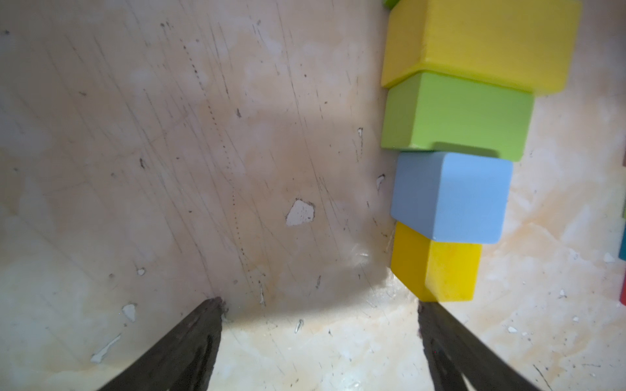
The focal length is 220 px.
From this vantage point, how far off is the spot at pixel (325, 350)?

~11.2 cm

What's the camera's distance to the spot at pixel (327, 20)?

~8.6 cm

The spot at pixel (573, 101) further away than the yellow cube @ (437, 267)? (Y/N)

Y

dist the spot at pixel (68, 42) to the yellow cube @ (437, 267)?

~15.1 cm

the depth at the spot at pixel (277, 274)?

~10.1 cm

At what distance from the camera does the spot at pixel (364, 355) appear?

~11.7 cm

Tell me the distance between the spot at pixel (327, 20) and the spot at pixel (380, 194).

~7.2 cm

